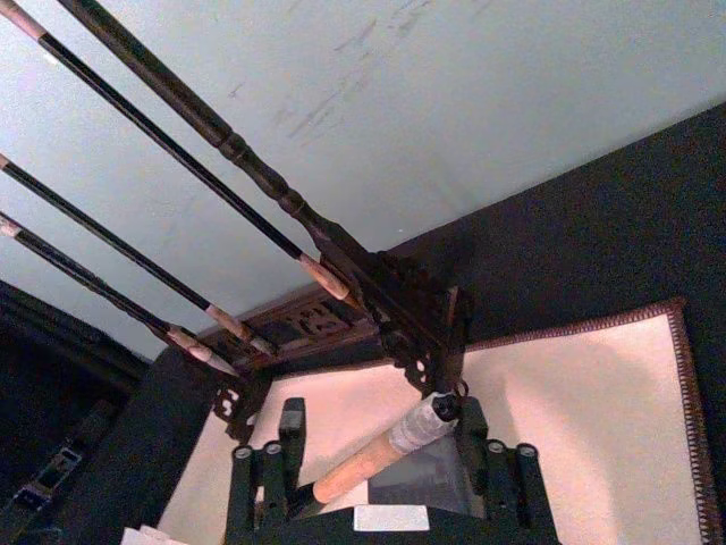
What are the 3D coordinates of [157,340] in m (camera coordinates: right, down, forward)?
(-0.430, 0.142, 0.941)

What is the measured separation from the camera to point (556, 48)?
0.971 ft

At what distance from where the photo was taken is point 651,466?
19.1 cm

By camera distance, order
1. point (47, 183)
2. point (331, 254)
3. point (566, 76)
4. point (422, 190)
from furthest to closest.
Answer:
point (47, 183)
point (422, 190)
point (566, 76)
point (331, 254)

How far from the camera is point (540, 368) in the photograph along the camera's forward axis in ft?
0.856

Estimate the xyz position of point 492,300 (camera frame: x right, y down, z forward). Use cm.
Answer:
(9.8, 2.0, 32.9)

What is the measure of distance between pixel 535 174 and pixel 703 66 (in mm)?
126

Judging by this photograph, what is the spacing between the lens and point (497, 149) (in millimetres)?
366

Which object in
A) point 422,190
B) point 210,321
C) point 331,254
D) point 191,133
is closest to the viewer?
point 331,254

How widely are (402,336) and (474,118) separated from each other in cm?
18.9

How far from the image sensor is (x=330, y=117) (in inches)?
15.33

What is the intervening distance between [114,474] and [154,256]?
350mm

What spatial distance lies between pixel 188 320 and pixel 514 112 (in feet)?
2.229

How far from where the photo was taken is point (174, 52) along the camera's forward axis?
1.256 ft

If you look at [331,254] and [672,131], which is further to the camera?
[672,131]

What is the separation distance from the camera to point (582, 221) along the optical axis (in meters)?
0.311

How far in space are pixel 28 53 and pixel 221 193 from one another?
1.174ft

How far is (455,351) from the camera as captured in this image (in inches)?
12.02

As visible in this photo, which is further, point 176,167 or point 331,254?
point 176,167

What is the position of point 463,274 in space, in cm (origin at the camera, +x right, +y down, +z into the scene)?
(8.6, 0.1, 37.3)

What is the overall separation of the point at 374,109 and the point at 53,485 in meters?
0.425

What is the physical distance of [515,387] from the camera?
0.265m
